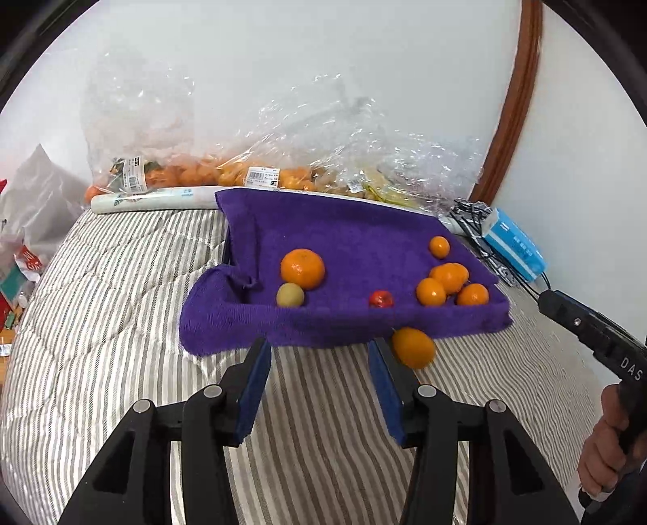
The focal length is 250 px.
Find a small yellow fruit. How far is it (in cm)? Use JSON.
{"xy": [290, 296], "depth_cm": 20.5}
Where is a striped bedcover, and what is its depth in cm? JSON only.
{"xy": [131, 305], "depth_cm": 18.4}
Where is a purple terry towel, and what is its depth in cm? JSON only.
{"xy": [369, 246], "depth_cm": 32.8}
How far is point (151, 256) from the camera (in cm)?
23.2
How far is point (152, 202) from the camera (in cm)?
28.3
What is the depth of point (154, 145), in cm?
26.1
